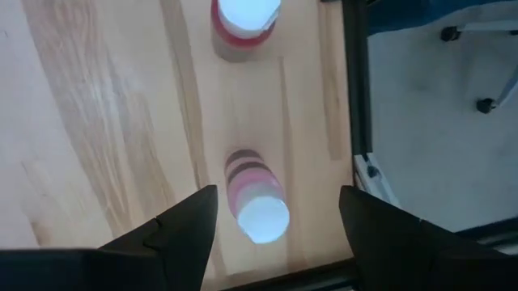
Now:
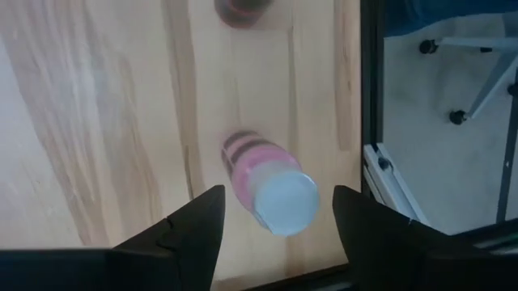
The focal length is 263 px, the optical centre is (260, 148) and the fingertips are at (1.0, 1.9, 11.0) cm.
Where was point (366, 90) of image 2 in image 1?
[353, 105]
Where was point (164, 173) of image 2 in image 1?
[178, 184]
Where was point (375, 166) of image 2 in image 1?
[364, 174]
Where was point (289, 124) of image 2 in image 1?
[283, 140]
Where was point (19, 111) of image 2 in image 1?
[65, 143]
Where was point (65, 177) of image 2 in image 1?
[101, 193]
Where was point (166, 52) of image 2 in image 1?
[175, 88]
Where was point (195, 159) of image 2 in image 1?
[203, 171]
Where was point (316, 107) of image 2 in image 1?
[307, 123]
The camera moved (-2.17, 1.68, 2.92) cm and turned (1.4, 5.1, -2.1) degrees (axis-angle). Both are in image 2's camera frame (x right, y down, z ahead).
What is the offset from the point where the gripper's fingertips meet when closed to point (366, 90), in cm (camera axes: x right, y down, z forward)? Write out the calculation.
Match in image 1: (353, 105)
Lens distortion: small
Corrected for the turn = (353, 105) rotated by (-1.4, -5.1, 2.1) degrees = (328, 116)
Parallax in x = 328 - 366 = -38 px
Pixels from centre = 328 - 260 = 68 px
Depth = (focal length * move right - pixels from centre * move ahead) / parallax = (263 * (-2.17) - 68 * 2.92) / (-38) = (-570.71 - 198.56) / (-38) = -769.27 / (-38) = 20.2 cm
Right of the camera = (x - centre x) * depth / focal length = (366 - 260) * 20.2 / 263 = 8.1 cm
Down from the camera = (y - centre y) * depth / focal length = (90 - 148) * 20.2 / 263 = -4.5 cm
Offset = (right, down, depth) - fingertips = (8.1, -4.5, 20.2) - (1.0, 1.9, 11.0) = (7.1, -6.4, 9.2) cm
Would the fingertips close on that exact spot? no
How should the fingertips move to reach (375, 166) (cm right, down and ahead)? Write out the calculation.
Match in image 1: (364, 174)
Lens distortion: small
Corrected for the turn = (364, 174) rotated by (-1.4, -5.1, 2.1) degrees = (337, 183)
Parallax in x = 337 - 375 = -38 px
Pixels from centre = 337 - 260 = 77 px
Depth = (focal length * move right - pixels from centre * move ahead) / parallax = (263 * (-2.17) - 77 * 2.92) / (-38) = (-570.71 - 224.84) / (-38) = -795.55 / (-38) = 20.9 cm
Right of the camera = (x - centre x) * depth / focal length = (375 - 260) * 20.9 / 263 = 9.1 cm
Down from the camera = (y - centre y) * depth / focal length = (166 - 148) * 20.9 / 263 = 1.4 cm
Offset = (right, down, depth) - fingertips = (9.1, 1.4, 20.9) - (1.0, 1.9, 11.0) = (8.1, -0.5, 9.9) cm
Would the fingertips close on that exact spot? no
